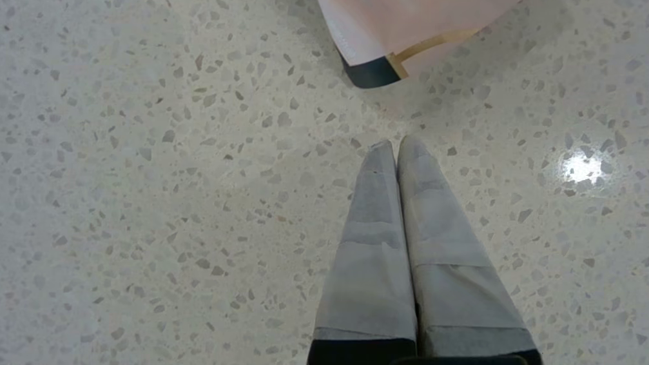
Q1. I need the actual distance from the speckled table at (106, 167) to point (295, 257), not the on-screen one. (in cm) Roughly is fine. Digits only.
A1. 7

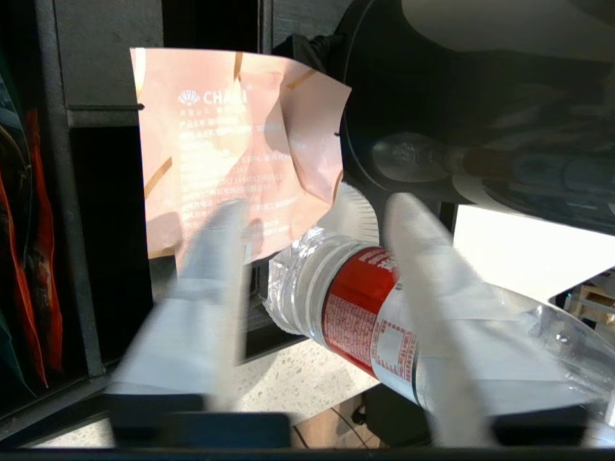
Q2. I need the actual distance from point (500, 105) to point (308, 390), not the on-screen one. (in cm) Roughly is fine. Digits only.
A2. 25

